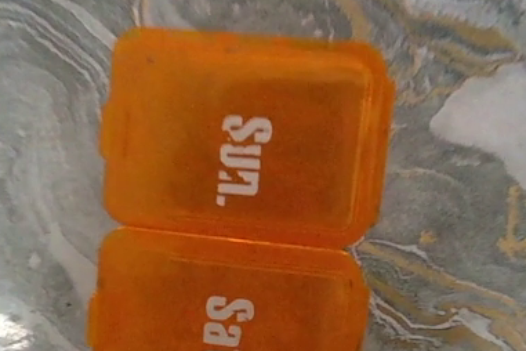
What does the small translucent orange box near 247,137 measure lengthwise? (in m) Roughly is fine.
0.04 m.
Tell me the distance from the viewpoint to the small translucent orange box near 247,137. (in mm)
77 mm.
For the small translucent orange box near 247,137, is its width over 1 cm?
Yes.
